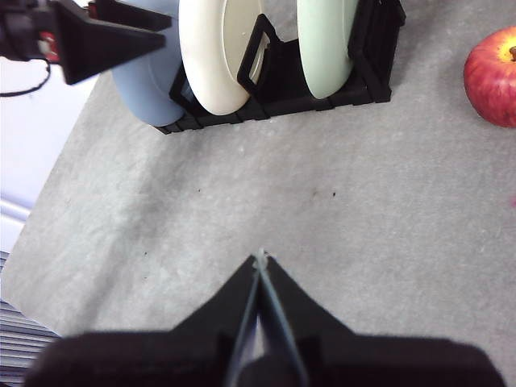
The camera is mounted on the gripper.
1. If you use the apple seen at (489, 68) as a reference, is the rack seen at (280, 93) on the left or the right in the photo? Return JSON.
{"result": "left"}
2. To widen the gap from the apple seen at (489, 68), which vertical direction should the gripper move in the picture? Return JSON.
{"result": "down"}
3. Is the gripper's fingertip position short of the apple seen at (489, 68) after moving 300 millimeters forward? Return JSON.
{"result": false}
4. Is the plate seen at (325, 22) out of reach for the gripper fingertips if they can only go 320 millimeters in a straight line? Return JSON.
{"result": false}
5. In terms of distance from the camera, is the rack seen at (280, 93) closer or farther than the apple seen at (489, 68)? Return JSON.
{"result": "farther"}
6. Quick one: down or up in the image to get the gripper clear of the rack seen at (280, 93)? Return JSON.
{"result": "down"}
